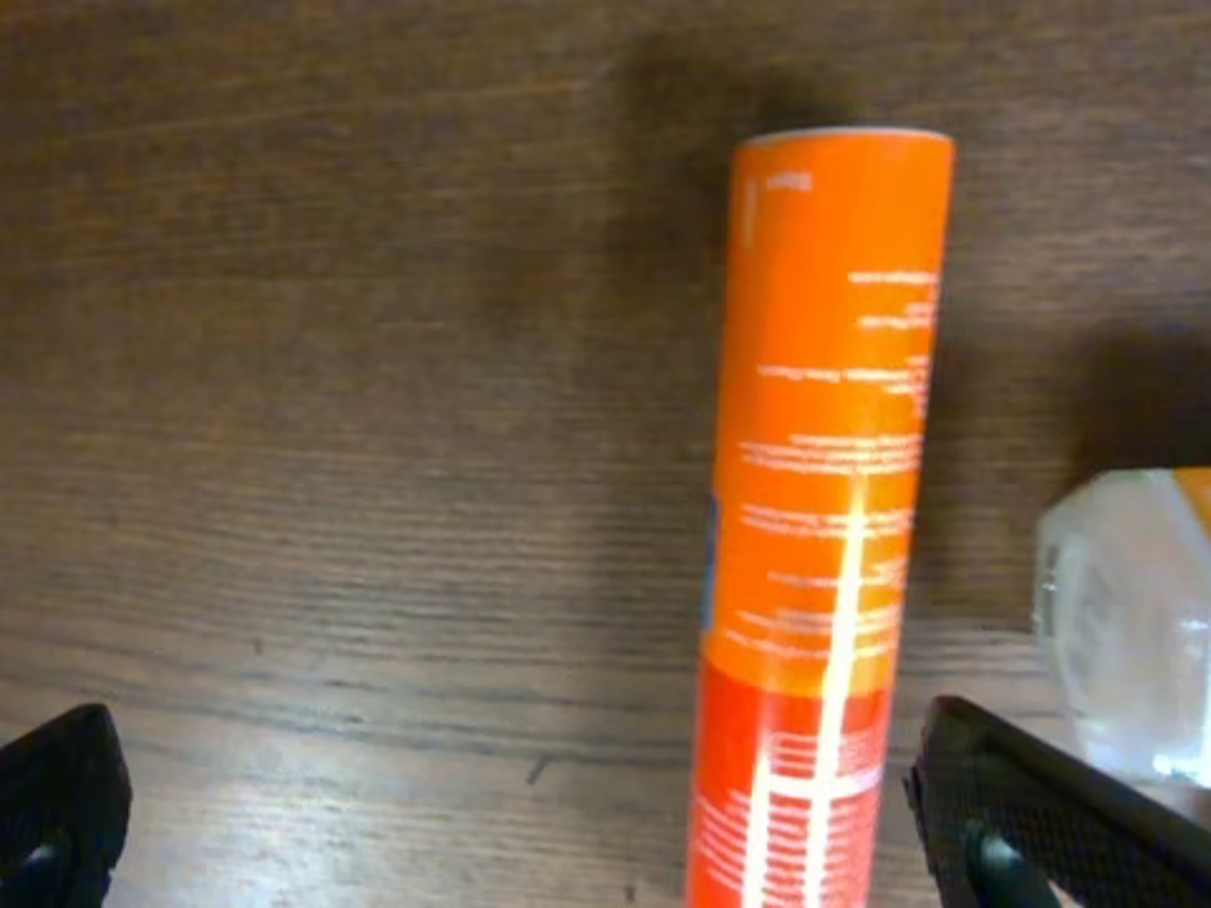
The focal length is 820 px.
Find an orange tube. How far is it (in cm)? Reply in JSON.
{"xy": [841, 190], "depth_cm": 10.3}
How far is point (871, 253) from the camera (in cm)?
10.3
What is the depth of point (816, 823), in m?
0.120
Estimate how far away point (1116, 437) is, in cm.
12.8
